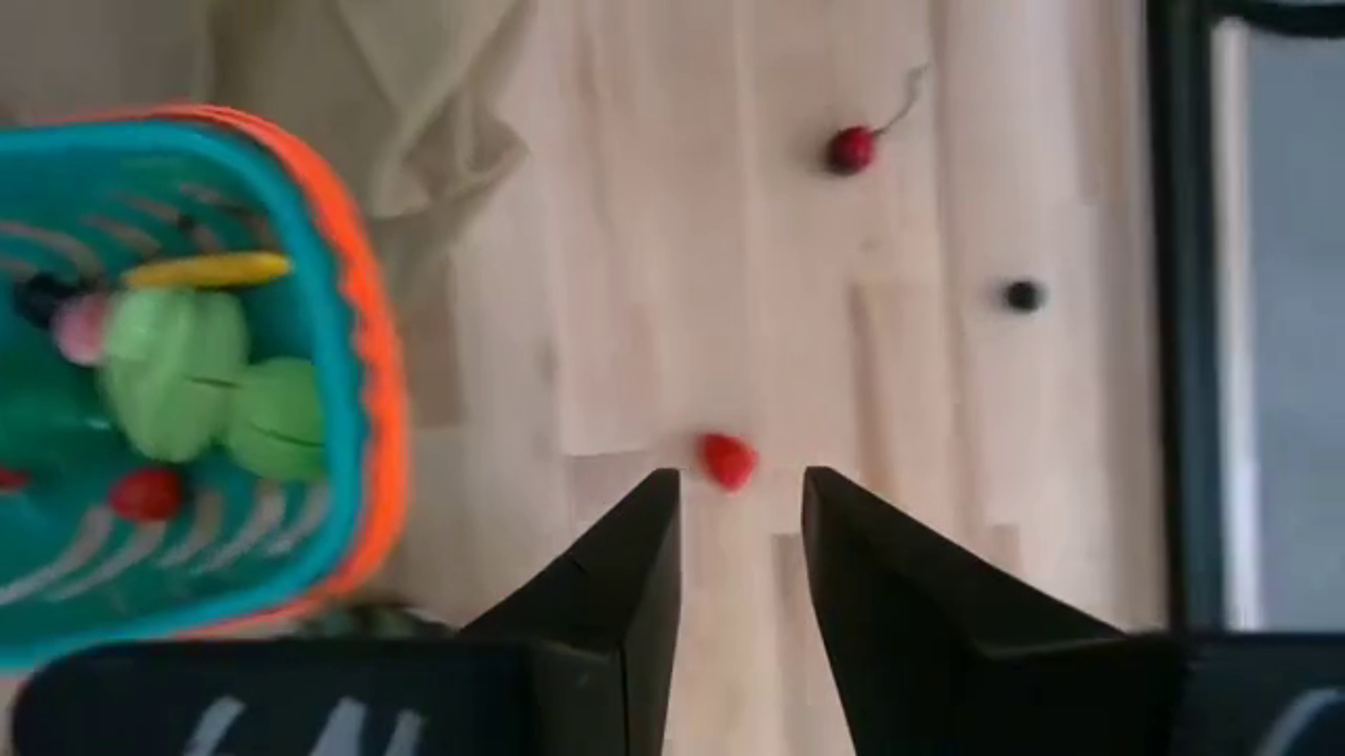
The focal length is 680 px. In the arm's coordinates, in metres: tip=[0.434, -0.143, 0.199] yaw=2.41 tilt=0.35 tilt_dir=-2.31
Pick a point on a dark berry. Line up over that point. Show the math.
Dark berry: pixel (1026, 295)
Going straight down, the gripper lands at: (705, 414)
Gap right in the image ~ 0.143 m
Gap up in the image ~ 0.055 m
Image right, in the arm's axes = (cos(yaw), sin(yaw)) = (cos(2.41), sin(2.41)) = (-0.744, 0.668)
Image up, in the arm's axes = (-sin(yaw), cos(yaw)) = (-0.668, -0.744)
Move = gap right * image right + gap up * image up = 0.143 * (-0.744, 0.668) + 0.055 * (-0.668, -0.744) = (-0.143, 0.055) m
Target = tip + move = (0.434, -0.143) + (-0.143, 0.055) = (0.291, -0.088) m
Length of the move = sqrt((-0.143)**2 + 0.055**2) = 0.153 m
Already lined up (within 0.02 m)? 0.153 >= 0.02, so no
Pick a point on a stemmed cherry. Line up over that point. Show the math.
Stemmed cherry: pixel (854, 145)
Going straight down, the gripper lands at: (705, 414)
Gap right in the image ~ 0.062 m
Gap up in the image ~ 0.116 m
Image right, in the arm's axes = (cos(yaw), sin(yaw)) = (cos(2.41), sin(2.41)) = (-0.744, 0.668)
Image up, in the arm's axes = (-sin(yaw), cos(yaw)) = (-0.668, -0.744)
Move = gap right * image right + gap up * image up = 0.062 * (-0.744, 0.668) + 0.116 * (-0.668, -0.744) = (-0.124, -0.045) m
Target = tip + move = (0.434, -0.143) + (-0.124, -0.045) = (0.310, -0.188) m
Length of the move = sqrt((-0.124)**2 + (-0.045)**2) = 0.132 m
Already lined up (within 0.02 m)? 0.132 >= 0.02, so no
